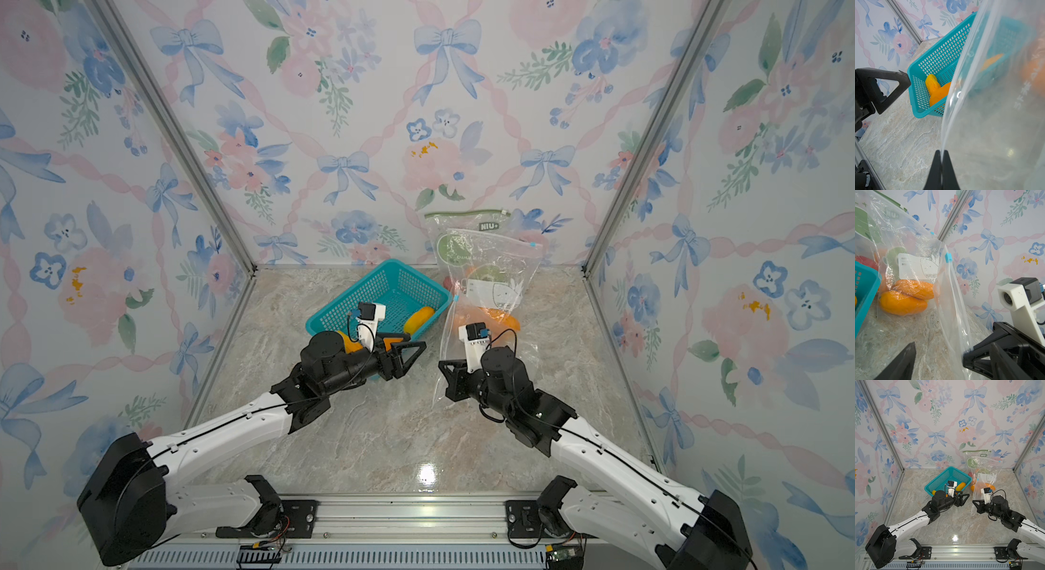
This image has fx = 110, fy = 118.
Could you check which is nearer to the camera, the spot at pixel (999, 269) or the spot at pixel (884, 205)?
the spot at pixel (884, 205)
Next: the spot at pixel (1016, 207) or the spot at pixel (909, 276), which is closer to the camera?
the spot at pixel (909, 276)
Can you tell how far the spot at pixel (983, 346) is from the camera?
155 millimeters
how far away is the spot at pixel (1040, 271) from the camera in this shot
508 millimeters
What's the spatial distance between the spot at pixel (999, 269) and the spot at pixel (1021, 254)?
125 millimeters
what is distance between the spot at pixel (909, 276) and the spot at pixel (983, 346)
279 millimeters
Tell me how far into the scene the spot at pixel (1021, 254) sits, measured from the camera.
542 millimeters
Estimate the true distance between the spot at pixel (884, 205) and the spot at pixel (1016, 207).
589 millimeters
